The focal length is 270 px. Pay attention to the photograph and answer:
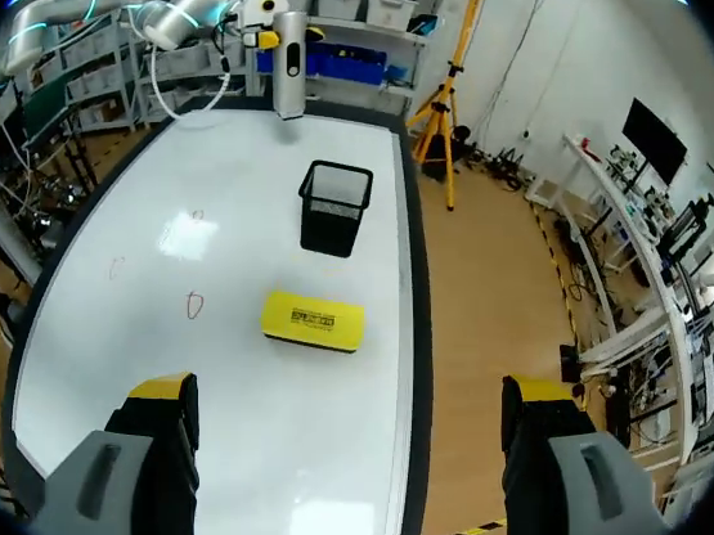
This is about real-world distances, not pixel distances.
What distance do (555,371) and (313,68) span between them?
7.873ft

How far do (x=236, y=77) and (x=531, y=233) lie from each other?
8.566 feet

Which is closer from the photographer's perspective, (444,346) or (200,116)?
(200,116)

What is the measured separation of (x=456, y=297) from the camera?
134.7cm

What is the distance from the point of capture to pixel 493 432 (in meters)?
0.957

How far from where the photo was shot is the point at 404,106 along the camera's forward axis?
1987mm

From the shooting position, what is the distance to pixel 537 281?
1.534 meters

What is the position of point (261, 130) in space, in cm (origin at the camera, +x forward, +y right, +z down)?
(52.5, -21.2, -30.6)

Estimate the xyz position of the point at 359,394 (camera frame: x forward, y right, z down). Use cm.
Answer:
(26.9, 0.3, 13.6)

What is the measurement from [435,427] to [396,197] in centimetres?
96.8

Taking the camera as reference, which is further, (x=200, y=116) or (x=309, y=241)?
(x=200, y=116)

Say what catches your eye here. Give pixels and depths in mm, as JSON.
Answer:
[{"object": "eraser", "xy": [309, 322], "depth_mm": 279}, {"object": "holder", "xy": [335, 207], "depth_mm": 294}]

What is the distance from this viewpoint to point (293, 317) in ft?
0.917

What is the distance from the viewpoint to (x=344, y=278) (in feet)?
1.141

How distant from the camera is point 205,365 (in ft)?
0.822

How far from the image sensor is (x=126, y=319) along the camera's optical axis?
0.822ft

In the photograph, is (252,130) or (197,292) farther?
(252,130)

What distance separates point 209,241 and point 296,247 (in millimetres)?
128
